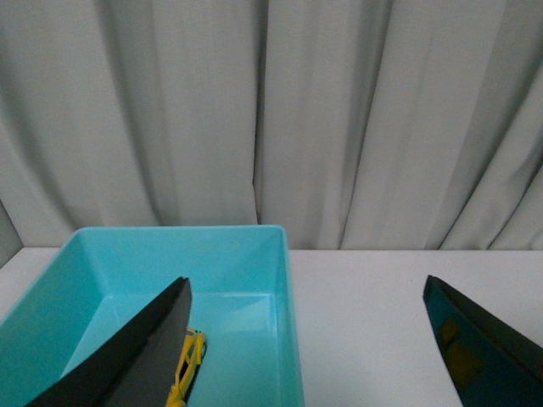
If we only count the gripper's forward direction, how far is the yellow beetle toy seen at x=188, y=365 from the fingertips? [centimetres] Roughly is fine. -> 13 centimetres
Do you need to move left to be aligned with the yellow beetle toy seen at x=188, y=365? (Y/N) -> Y
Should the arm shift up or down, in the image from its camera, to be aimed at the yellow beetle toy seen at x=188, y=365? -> Down
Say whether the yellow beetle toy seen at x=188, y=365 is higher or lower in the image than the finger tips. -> Lower
